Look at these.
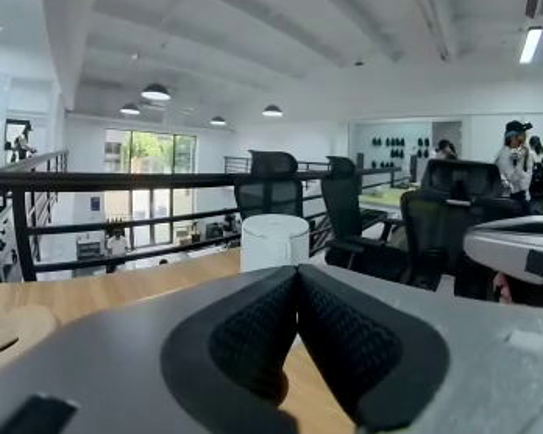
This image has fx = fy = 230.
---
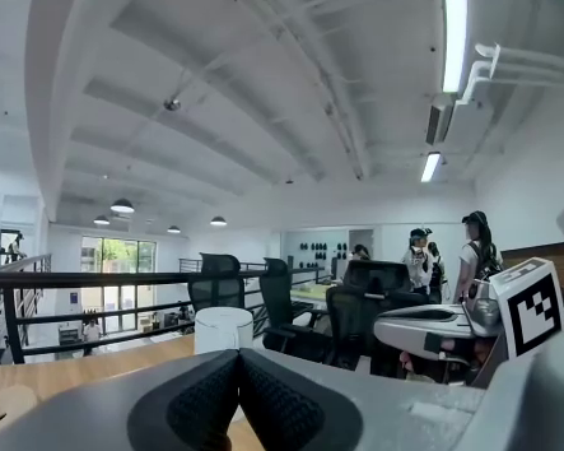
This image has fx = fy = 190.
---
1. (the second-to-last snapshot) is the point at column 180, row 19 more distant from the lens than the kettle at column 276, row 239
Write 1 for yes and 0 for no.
1
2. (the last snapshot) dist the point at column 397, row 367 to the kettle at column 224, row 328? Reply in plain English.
Just about 1.14 m.
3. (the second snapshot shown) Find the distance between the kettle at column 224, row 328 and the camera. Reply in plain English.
Roughly 0.33 m.
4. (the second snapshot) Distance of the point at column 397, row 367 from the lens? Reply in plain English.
0.89 m, roughly.
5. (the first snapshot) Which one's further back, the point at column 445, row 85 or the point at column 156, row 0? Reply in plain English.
My answer is the point at column 445, row 85.
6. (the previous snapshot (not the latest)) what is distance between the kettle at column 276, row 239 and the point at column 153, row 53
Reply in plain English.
roughly 5.75 m
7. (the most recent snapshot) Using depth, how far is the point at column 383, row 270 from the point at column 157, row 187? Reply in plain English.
5.84 m or so.
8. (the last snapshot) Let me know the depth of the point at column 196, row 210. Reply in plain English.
6.59 m or so.
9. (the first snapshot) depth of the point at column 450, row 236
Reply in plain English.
Estimated at 0.91 m.
